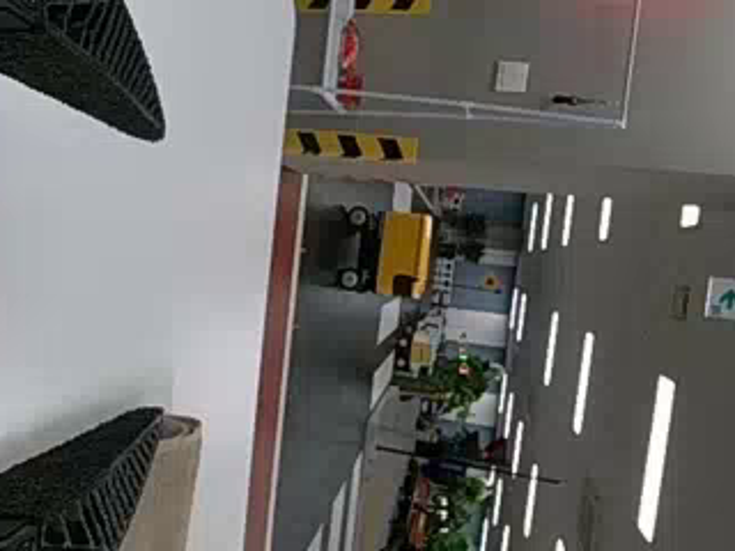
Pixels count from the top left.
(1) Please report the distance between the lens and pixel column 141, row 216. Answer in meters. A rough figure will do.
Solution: 0.4 m
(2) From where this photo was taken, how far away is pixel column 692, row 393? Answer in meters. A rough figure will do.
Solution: 3.5 m
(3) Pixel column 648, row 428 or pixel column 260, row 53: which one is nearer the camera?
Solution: Pixel column 260, row 53
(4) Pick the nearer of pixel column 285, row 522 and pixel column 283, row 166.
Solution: Pixel column 283, row 166
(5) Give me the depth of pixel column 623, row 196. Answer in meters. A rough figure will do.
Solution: 2.6 m
